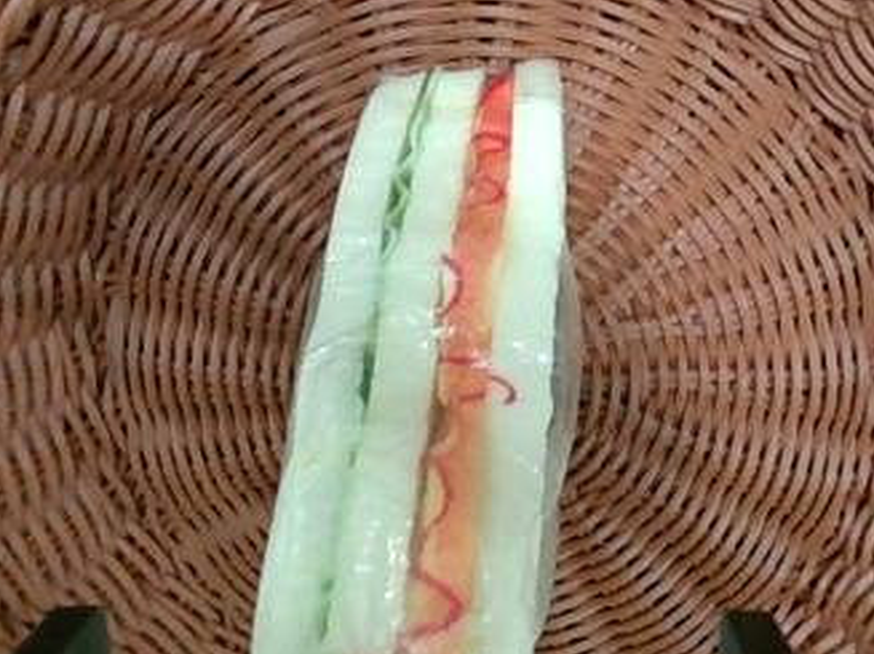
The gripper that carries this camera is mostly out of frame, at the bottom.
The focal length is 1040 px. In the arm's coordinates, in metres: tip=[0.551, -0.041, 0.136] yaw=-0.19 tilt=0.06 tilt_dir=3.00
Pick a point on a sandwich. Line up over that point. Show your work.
Sandwich: at (426, 444)
Where the gripper would land: (434, 576)
Error right in the picture ≈ -0.003 m
Error up in the picture ≈ 0.019 m
Picture right, in the arm's axes = (cos(yaw), sin(yaw)) = (cos(-0.19), sin(-0.19)) = (0.982, -0.189)
Picture up, in the arm's axes = (-sin(yaw), cos(yaw)) = (0.189, 0.982)
Move = error right × picture right + error up × picture up = -0.003 × (0.982, -0.189) + 0.019 × (0.189, 0.982) = (0.001, 0.019) m
New position = tip + move = (0.551, -0.041) + (0.001, 0.019) = (0.552, -0.022) m
Length of the move = √(0.001² + 0.019²) = 0.019 m
Already lined up (within 0.02 m)? 0.019 < 0.02, so yes
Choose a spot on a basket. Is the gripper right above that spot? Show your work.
Basket: at (840, 174)
Where the gripper would land: (434, 576)
Error right in the picture ≈ 0.095 m
Error up in the picture ≈ 0.063 m
Picture right, in the arm's axes = (cos(yaw), sin(yaw)) = (cos(-0.19), sin(-0.19)) = (0.982, -0.189)
Picture up, in the arm's axes = (-sin(yaw), cos(yaw)) = (0.189, 0.982)
Move = error right × picture right + error up × picture up = 0.095 × (0.982, -0.189) + 0.063 × (0.189, 0.982) = (0.105, 0.044) m
New position = tip + move = (0.551, -0.041) + (0.105, 0.044) = (0.656, 0.003) m
Length of the move = √(0.105² + 0.044²) = 0.114 m
Lined up (within 0.02 m)? 0.114 ≥ 0.02, so no
